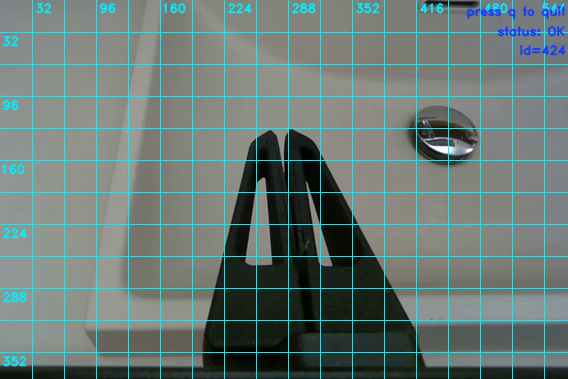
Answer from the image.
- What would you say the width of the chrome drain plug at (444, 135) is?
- 2.8in
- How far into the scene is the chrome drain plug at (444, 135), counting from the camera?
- 16.8in
